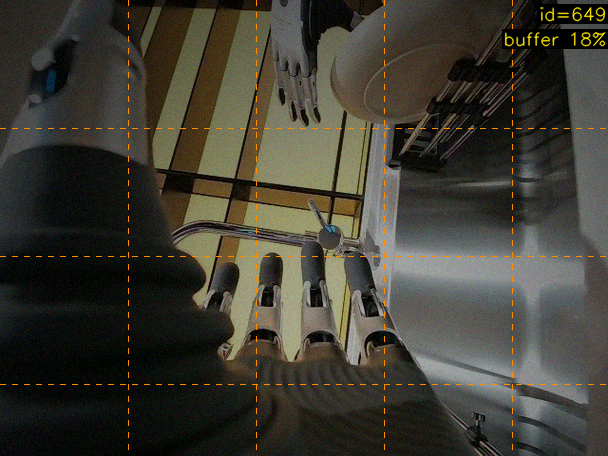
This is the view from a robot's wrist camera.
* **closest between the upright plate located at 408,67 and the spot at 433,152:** the upright plate located at 408,67
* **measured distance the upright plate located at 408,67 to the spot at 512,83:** 11.4 cm
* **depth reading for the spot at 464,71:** 30.0 cm
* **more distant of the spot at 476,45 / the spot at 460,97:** the spot at 460,97
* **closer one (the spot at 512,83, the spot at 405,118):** the spot at 512,83
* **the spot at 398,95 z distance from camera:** 34.5 cm
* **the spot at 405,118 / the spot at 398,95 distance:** 5.9 cm
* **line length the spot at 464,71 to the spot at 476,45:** 2.5 cm
